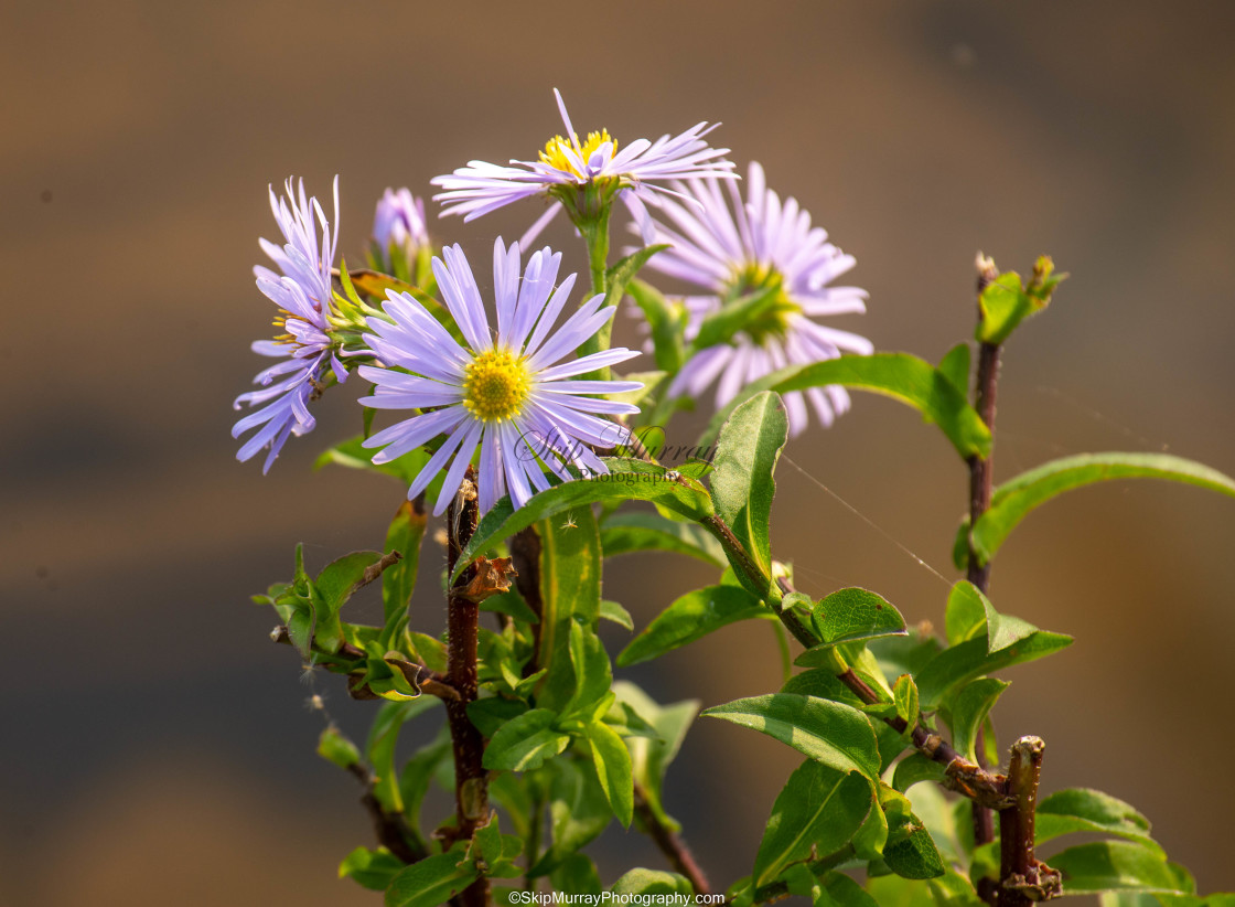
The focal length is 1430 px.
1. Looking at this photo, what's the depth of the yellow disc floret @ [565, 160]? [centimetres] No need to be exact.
14 cm
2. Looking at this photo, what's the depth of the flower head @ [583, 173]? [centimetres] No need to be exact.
14 cm
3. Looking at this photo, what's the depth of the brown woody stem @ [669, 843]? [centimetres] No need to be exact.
17 cm
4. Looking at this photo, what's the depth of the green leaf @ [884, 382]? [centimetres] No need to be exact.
16 cm
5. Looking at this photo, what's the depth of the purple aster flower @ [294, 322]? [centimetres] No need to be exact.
13 cm
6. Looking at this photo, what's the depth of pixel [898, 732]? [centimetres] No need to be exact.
13 cm
